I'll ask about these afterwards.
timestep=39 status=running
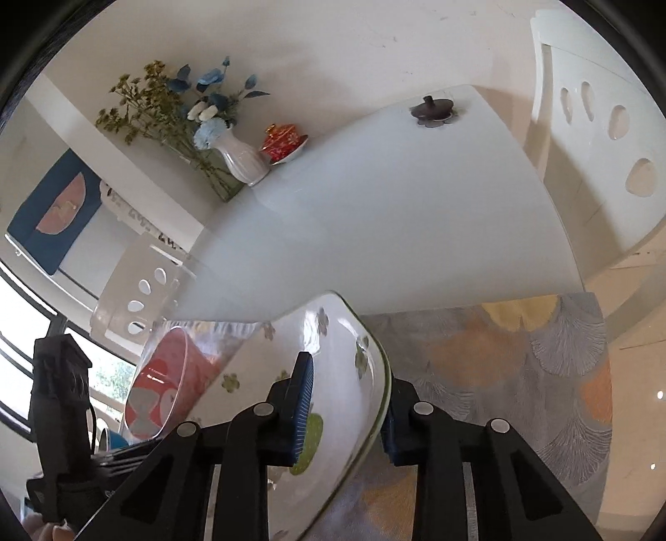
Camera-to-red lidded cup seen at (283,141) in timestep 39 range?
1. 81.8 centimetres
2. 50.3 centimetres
2
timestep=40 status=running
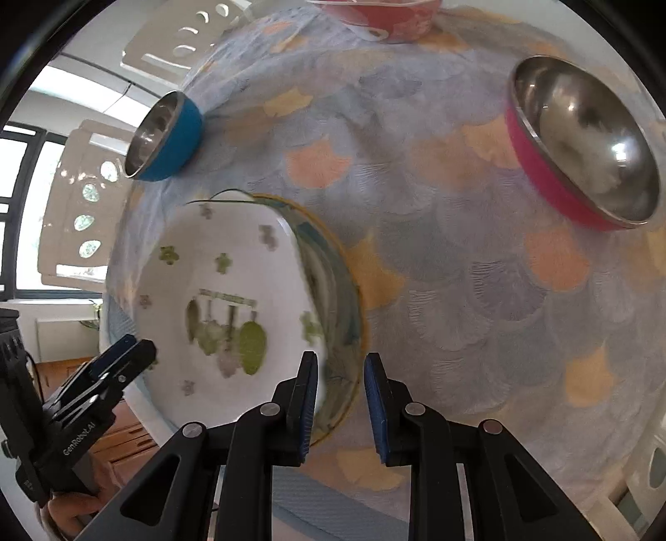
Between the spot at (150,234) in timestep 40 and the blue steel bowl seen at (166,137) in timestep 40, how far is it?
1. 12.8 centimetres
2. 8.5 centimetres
1
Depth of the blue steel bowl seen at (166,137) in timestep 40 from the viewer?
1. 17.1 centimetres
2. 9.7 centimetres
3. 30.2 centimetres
1
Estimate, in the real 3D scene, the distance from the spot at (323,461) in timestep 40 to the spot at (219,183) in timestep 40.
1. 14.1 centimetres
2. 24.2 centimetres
2
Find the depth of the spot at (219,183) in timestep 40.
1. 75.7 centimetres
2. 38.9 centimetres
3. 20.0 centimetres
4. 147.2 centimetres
3
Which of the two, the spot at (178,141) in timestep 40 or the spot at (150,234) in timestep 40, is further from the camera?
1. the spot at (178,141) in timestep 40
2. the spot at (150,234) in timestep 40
2
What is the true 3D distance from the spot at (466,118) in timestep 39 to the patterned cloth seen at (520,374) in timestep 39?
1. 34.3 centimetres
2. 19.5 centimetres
1
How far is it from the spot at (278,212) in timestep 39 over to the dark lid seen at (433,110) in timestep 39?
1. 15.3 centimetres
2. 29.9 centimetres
2
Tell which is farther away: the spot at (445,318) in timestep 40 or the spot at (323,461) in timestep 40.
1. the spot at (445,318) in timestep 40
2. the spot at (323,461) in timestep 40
2
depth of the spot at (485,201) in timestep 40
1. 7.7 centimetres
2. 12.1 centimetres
2
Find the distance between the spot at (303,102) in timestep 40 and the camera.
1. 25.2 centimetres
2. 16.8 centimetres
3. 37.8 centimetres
2
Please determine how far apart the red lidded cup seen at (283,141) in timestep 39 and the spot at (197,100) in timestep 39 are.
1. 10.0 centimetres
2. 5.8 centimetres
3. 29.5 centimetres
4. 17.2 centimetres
3
